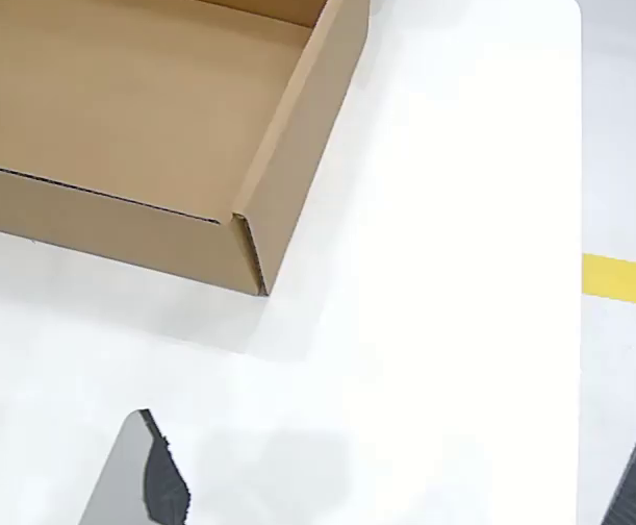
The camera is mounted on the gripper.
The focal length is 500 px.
When you look at this picture and think about how far things are from the camera, which would you say is nearer, point (x=42, y=91) or point (x=224, y=251)?
Point (x=224, y=251)

Which one is deeper in the image, point (x=226, y=224) or point (x=136, y=309)?
Point (x=136, y=309)

What's the camera depth reading for point (x=357, y=249)? A rough figure will do.
11 inches

From point (x=136, y=309), how far is point (x=296, y=346)? A rough figure will do.
3 inches

Give me the depth of point (x=296, y=346). A rough figure will do.
10 inches

For this image, determine the depth of point (x=538, y=39). A rough figure will do.
14 inches

How far is point (x=42, y=91) from point (x=357, y=249)? A rough figure will do.
9 inches

what is distance between point (x=538, y=39) and point (x=226, y=224)
A rough figure will do.
11 inches

